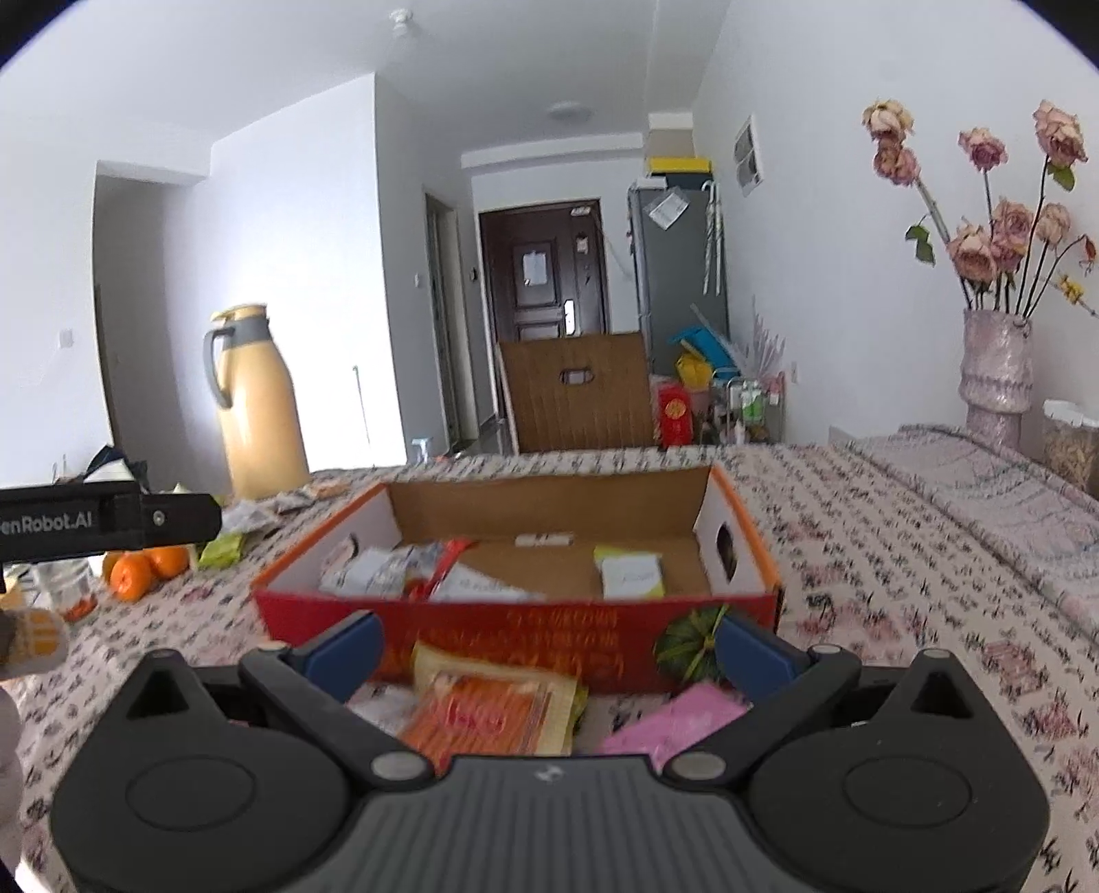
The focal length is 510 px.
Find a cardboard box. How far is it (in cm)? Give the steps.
Position in the image: (570, 392)
Edges: (505, 400), (648, 388)
Size in pixels = sqrt((648 - 505)**2 + (400 - 388)**2) = 144 px
Actual size ~ 38.0 cm
Depth = focal length * actual size / size in pixels = 510 * 38.0 / 144 = 134.6 cm
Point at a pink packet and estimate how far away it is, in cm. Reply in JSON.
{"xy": [704, 708], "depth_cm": 22.4}
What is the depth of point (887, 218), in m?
0.934
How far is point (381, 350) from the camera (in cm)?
275.0
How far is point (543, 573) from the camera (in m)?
0.438
